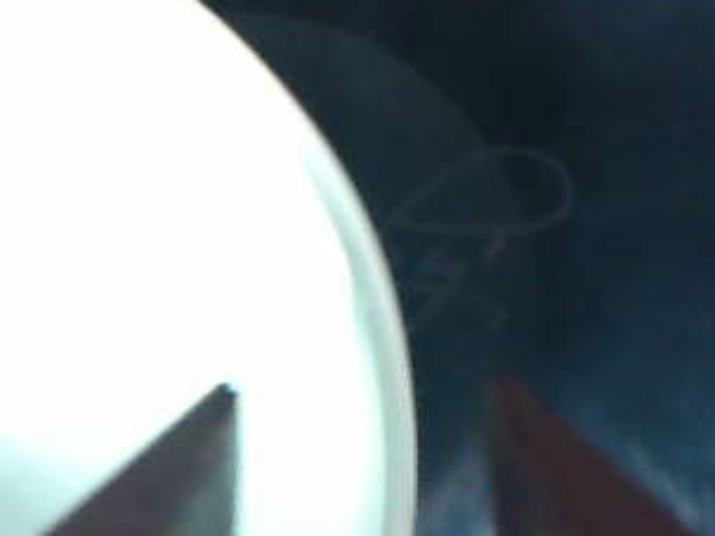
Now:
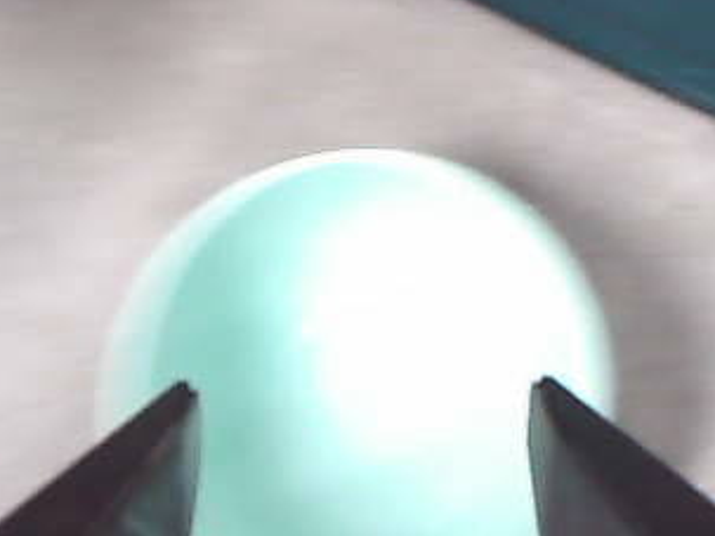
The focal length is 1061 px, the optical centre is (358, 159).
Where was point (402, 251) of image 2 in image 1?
out of view
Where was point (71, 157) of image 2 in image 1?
out of view
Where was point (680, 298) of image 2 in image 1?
out of view
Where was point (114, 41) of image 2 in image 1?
out of view
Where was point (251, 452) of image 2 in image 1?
out of view
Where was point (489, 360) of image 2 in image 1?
out of view
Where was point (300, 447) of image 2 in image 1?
out of view
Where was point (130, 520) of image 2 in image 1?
on the gripper
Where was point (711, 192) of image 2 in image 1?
out of view
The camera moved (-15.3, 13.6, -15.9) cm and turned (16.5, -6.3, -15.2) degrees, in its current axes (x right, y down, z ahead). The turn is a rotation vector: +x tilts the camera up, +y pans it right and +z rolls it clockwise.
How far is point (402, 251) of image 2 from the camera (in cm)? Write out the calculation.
In image 1: out of view, so can't triangulate
Depth ≈ 31.6 cm
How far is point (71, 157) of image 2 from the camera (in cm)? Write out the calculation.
In image 1: out of view, so can't triangulate
Depth ≈ 36.7 cm
